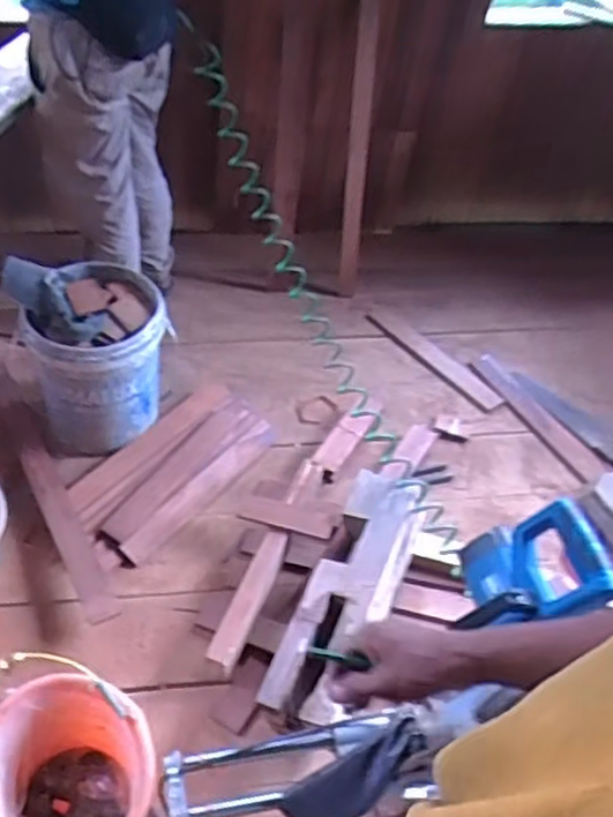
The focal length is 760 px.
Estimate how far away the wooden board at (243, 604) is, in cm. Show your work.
Opposite edges: (282, 532), (218, 664)
Real span ~ 28.8 cm
Apparent span = sqrt((282 - 218)**2 + (664 - 532)**2) = 147 px
Distance from the camera = focal length * real span / apparent span = 760 * 28.8 / 147 = 148.9 cm
